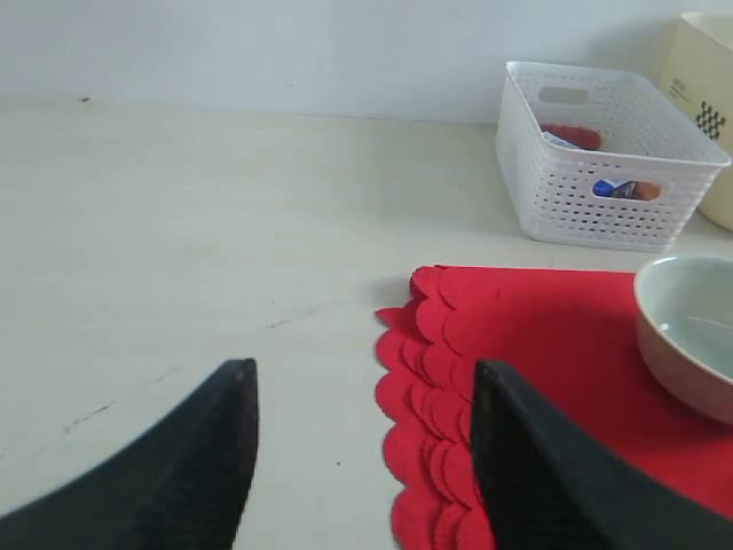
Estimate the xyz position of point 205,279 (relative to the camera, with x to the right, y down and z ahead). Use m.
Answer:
(-0.115, 0.021, 0.410)

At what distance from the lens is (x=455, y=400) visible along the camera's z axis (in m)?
0.334

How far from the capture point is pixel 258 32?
608 mm

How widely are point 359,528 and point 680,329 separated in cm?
25.9

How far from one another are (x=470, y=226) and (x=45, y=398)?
34.1 centimetres

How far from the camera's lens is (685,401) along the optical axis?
1.087 ft

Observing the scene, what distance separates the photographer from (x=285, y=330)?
374 millimetres

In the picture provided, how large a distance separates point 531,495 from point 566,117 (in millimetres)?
601

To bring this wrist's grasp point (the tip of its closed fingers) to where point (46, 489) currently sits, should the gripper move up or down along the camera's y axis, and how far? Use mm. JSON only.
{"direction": "down", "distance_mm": 84}

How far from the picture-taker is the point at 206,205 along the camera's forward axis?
1.606 feet

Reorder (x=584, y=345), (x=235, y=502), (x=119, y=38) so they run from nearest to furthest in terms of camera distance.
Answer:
1. (x=235, y=502)
2. (x=584, y=345)
3. (x=119, y=38)

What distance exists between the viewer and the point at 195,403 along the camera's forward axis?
0.094m

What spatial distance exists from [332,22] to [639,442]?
48.8 centimetres

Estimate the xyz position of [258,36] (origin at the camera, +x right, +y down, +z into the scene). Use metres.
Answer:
(-0.114, -0.230, 0.611)

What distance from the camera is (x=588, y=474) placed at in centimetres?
7.5

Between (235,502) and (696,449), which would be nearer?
(235,502)

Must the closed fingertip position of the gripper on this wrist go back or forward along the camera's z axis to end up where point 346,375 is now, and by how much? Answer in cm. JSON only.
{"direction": "forward", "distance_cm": 22.7}

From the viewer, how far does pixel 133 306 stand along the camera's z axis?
38.1cm

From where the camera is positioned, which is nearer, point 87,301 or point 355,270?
point 87,301

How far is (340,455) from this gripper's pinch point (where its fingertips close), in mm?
199

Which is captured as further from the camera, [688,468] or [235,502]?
[688,468]

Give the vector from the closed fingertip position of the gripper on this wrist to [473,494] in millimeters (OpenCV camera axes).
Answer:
(53, 91, 167)

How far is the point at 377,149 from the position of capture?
0.605m

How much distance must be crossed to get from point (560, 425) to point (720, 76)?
507mm

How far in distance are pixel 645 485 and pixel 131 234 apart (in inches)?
17.16

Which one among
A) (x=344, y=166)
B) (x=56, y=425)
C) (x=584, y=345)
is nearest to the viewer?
(x=56, y=425)

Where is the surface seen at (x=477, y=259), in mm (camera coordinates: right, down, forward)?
(91, 8, 456)
